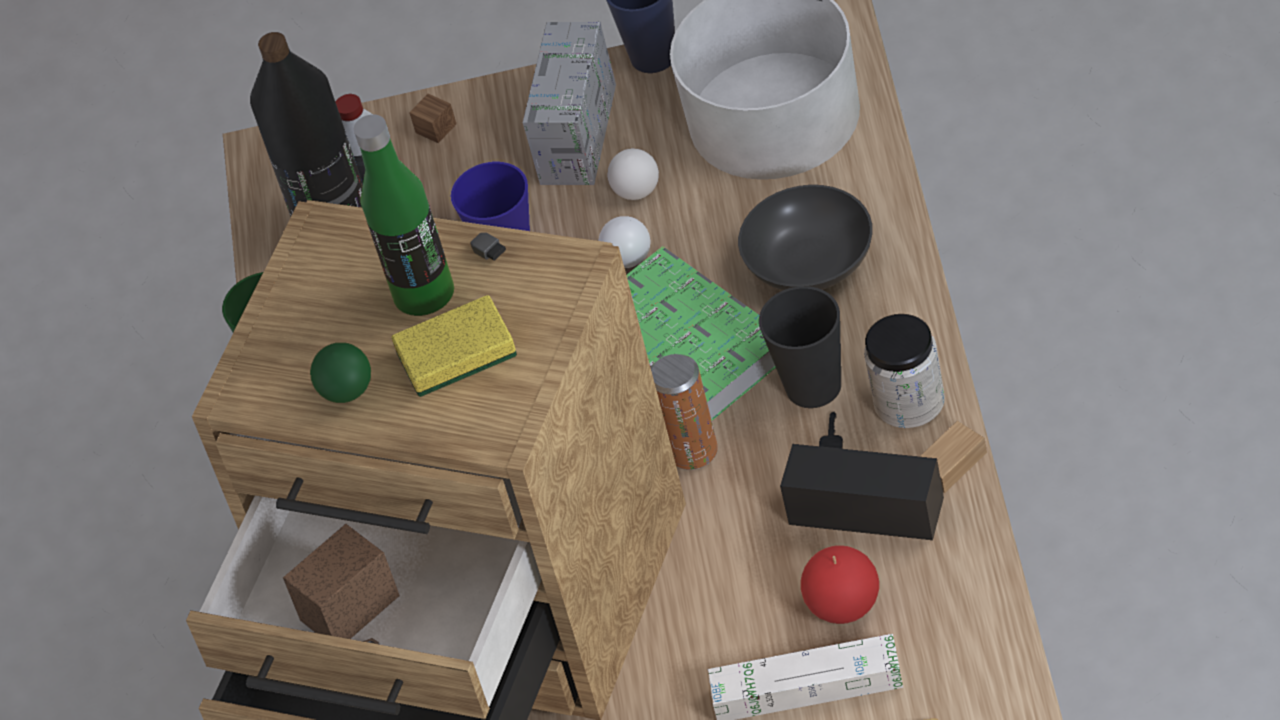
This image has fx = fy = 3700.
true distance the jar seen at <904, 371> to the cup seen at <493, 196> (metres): 0.58
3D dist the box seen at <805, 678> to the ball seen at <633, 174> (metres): 0.71
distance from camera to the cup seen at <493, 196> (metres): 4.11
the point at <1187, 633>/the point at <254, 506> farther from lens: point at <1187, 633>
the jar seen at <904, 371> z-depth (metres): 3.78
